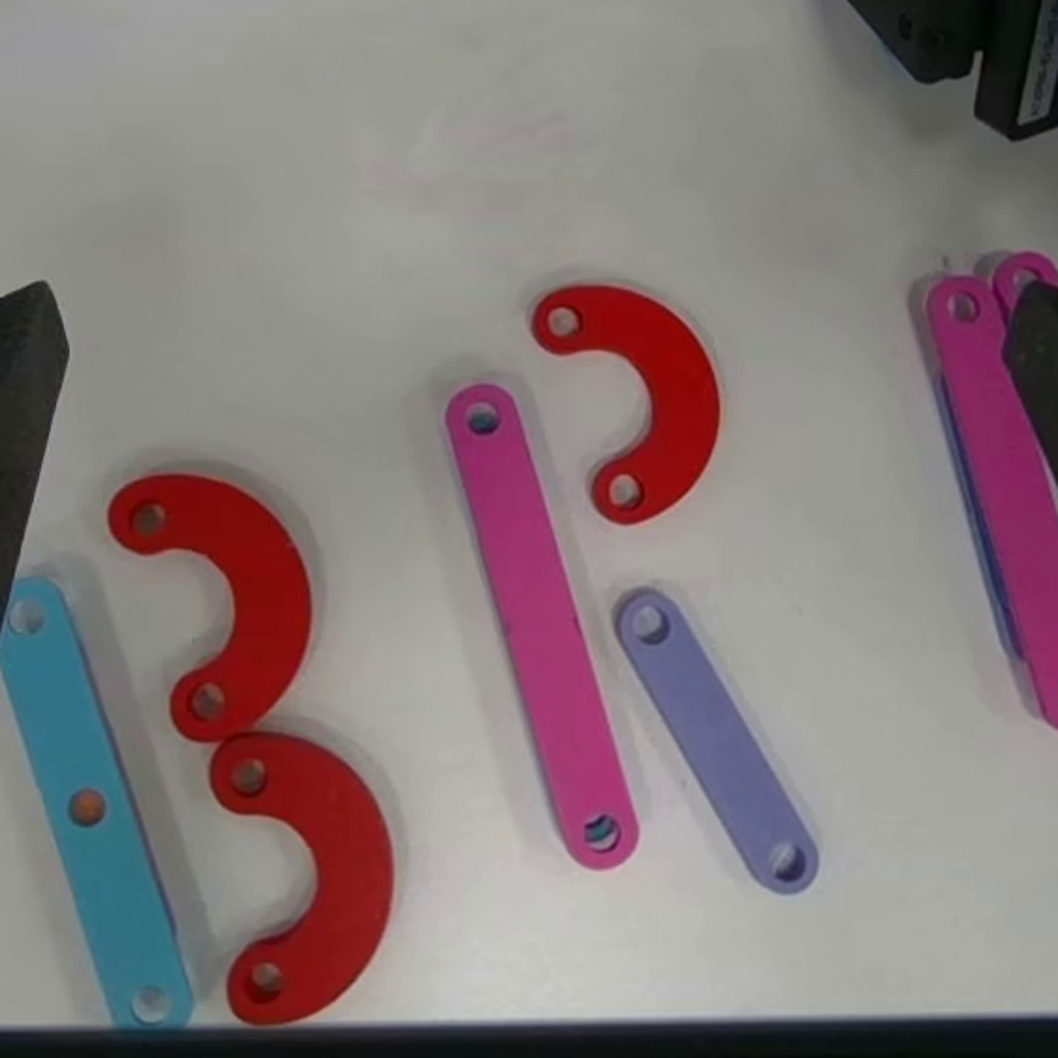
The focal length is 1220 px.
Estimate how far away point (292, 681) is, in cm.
31.9
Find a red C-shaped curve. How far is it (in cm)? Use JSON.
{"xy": [200, 515], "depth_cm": 32.5}
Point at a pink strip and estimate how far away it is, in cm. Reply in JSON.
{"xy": [483, 416], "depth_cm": 33.9}
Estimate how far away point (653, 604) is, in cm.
33.2
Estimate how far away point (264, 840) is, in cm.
31.7
